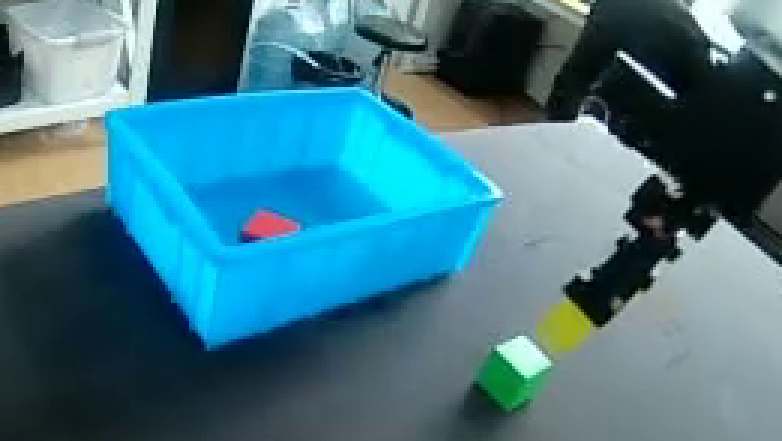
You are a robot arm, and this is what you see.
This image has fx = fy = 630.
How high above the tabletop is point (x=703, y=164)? roughly 7.0 inches
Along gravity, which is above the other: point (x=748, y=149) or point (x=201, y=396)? point (x=748, y=149)
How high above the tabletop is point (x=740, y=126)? roughly 8.1 inches
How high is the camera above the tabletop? roughly 9.8 inches
